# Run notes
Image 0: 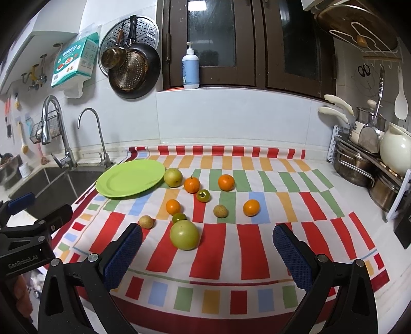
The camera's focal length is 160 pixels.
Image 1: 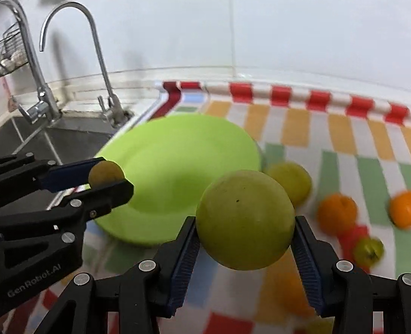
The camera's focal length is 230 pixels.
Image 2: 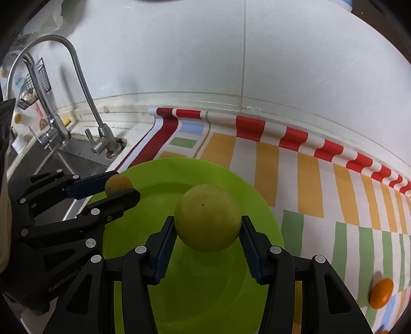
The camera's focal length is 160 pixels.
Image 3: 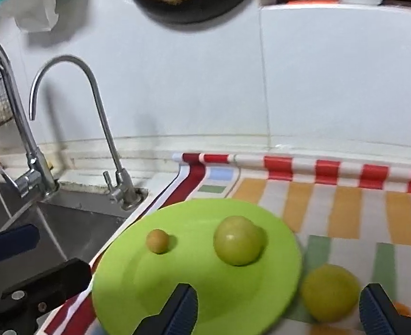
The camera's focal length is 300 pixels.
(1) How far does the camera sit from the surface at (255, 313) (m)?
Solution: 0.224
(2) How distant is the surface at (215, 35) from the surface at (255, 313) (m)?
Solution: 0.348
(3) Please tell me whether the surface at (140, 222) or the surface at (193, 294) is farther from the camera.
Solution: surface at (140, 222)
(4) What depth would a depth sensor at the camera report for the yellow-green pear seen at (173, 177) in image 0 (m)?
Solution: 0.386
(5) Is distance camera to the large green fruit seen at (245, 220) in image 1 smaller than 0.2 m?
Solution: Yes
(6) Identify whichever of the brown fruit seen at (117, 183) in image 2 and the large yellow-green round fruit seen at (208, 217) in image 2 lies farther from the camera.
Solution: brown fruit
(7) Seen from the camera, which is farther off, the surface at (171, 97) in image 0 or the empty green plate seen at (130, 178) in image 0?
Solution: surface at (171, 97) in image 0
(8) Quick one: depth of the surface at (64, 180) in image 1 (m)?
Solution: 0.150
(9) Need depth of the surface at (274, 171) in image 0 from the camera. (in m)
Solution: 0.476
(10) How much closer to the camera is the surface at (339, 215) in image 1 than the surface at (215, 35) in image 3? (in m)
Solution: 0.209
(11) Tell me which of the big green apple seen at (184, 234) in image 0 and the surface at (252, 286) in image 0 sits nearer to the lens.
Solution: surface at (252, 286) in image 0
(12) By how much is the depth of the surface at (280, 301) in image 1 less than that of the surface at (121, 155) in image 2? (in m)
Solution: 0.078
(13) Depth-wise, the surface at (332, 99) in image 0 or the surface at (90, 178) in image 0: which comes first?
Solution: surface at (332, 99) in image 0
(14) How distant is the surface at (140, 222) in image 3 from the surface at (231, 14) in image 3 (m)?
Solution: 0.294
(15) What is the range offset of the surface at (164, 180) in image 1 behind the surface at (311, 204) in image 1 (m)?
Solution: 0.054
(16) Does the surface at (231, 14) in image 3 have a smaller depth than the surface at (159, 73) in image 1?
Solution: Yes
